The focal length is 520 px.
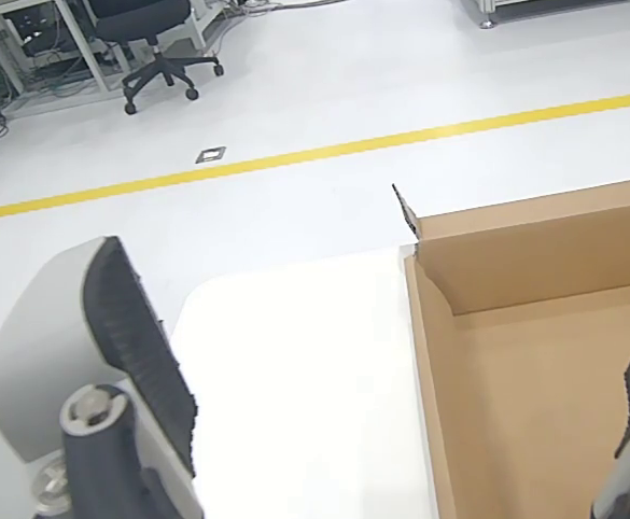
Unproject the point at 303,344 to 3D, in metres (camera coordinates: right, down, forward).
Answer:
(-0.009, 0.069, 0.428)

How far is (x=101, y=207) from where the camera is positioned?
224.2cm

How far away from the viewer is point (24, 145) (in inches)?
119.59

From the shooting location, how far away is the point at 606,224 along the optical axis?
0.354m

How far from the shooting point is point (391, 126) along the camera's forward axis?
2.142 m

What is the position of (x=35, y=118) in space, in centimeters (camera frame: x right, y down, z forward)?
(-169.3, -85.3, 333.0)

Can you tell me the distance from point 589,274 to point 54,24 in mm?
4011

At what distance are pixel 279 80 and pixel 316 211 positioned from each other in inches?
51.32

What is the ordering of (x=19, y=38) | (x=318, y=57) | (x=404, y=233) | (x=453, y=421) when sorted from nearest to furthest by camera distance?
(x=453, y=421) → (x=404, y=233) → (x=318, y=57) → (x=19, y=38)

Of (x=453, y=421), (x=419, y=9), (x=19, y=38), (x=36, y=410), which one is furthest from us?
(x=19, y=38)

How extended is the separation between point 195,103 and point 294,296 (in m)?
2.616

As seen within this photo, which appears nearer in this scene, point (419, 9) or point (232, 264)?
point (232, 264)

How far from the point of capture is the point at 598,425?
29.3 centimetres

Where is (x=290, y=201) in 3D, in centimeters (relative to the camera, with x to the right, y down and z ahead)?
(-8.7, -20.9, 191.0)

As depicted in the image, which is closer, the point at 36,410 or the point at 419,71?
the point at 36,410

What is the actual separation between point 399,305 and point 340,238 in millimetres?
1242

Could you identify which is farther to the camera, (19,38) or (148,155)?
(19,38)

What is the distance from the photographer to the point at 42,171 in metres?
2.704

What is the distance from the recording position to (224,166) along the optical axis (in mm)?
2240

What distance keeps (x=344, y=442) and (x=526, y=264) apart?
18.6cm

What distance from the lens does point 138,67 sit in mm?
3432

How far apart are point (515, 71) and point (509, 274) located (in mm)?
2200

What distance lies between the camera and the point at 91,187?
2.419 metres
